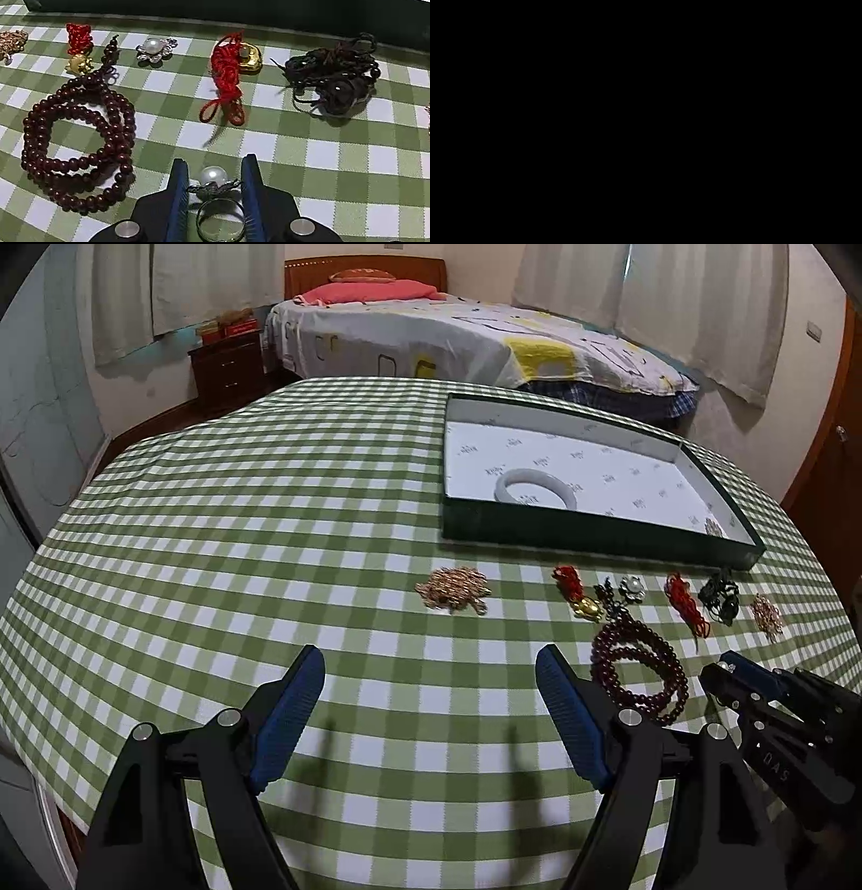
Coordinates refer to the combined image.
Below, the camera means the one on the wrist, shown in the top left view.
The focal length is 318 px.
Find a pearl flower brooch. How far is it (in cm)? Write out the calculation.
Position in the image: (154, 49)
Endpoints: (136, 50), (172, 50)
Apparent size = 172 - 136 = 36 px
Actual size ≈ 2.1 cm
Distance from the camera = focal length * actual size / apparent size = 318 * 2.1 / 36 = 18.6 cm
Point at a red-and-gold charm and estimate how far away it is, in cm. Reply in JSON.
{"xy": [79, 51], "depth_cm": 18.0}
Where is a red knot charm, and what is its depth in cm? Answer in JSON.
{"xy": [230, 80], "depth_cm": 15.0}
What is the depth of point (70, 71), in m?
0.177
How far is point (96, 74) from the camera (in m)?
0.159
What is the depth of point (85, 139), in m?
0.145
